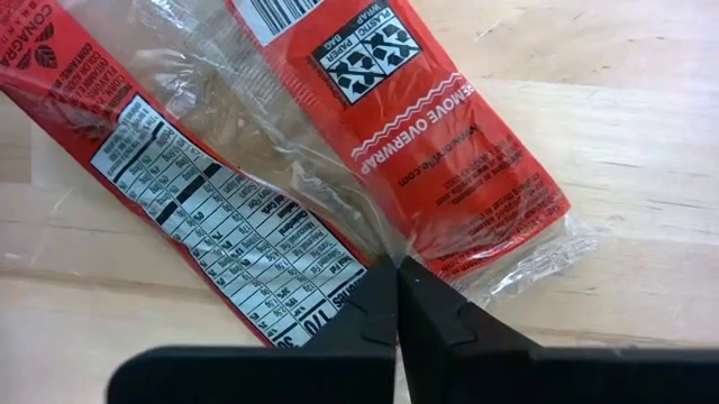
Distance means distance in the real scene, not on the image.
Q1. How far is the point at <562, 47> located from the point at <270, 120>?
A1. 84 millimeters

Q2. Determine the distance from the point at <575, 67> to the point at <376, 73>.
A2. 57 millimeters

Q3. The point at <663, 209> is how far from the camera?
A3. 104 millimeters

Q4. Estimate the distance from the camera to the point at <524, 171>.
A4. 95 millimeters

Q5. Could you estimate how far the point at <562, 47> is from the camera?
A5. 100 millimeters

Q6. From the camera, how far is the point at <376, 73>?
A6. 92 millimeters

